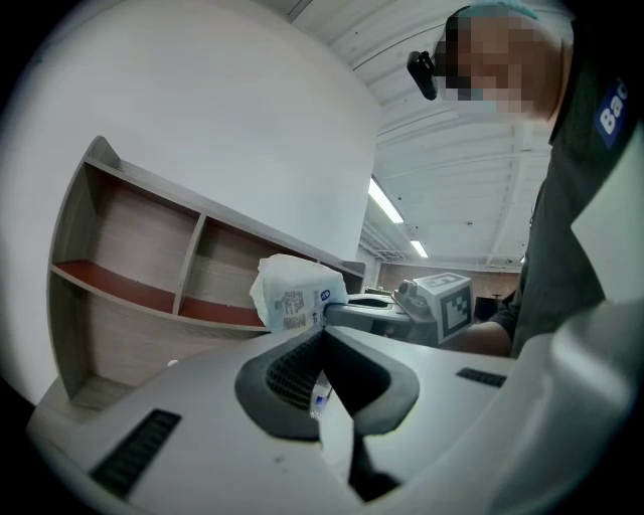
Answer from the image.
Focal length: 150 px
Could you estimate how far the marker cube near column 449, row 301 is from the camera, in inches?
5.8in
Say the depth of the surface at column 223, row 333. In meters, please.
0.379m
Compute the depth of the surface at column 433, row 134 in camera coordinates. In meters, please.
1.139m
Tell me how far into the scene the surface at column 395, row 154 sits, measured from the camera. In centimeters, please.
161.0cm
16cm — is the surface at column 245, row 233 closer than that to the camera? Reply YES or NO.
NO
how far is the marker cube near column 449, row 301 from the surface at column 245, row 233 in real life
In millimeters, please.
405mm
